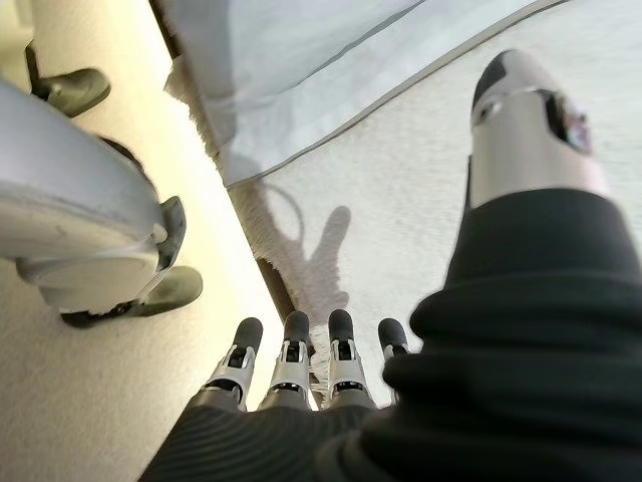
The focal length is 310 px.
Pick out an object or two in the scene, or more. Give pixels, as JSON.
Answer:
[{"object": "blanket", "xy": [401, 201]}, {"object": "smooth sheet", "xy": [291, 59]}]

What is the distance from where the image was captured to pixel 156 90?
555 millimetres

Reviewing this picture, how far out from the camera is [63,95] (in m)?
0.532

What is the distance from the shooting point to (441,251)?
25.3 centimetres

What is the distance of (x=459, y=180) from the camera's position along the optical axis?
246mm
